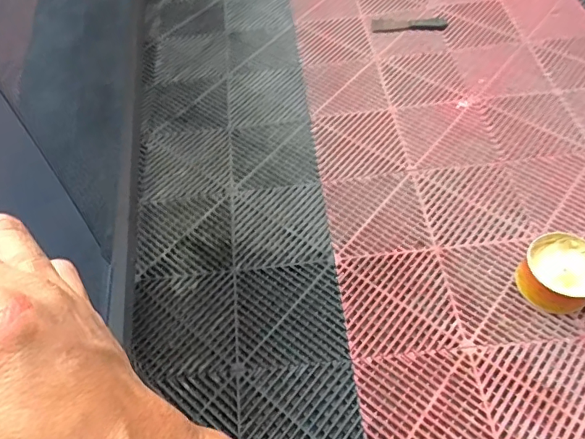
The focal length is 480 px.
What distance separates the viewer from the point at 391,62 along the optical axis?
53.14 inches

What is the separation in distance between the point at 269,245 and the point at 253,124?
0.366 meters

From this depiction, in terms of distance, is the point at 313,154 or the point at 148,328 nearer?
the point at 148,328

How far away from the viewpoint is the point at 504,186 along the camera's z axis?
1.055 m

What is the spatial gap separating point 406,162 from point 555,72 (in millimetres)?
548

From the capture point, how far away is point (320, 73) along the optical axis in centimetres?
132.6

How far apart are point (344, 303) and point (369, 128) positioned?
47.8 centimetres

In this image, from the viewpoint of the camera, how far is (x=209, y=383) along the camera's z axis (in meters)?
0.835

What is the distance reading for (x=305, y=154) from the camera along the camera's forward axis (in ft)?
3.767

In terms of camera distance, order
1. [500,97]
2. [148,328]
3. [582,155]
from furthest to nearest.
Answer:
[500,97] > [582,155] > [148,328]

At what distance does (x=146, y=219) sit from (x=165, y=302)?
21.5cm

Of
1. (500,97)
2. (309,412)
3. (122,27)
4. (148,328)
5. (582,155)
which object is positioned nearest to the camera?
(309,412)

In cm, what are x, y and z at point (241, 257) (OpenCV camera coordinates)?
(-10.4, 7.8, 98.4)

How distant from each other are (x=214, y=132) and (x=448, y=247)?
623 millimetres

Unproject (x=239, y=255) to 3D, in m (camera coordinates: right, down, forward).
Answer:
(-0.108, 0.073, 0.988)

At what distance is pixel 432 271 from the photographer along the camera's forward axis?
3.094 feet

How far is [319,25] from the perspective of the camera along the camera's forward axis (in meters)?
1.457

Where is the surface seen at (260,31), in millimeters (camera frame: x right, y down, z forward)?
(-97, -574, 1478)

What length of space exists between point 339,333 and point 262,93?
27.62 inches

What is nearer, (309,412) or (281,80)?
(309,412)

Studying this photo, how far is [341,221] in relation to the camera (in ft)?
3.359

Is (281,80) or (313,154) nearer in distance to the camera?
(313,154)

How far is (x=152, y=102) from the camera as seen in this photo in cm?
127.2
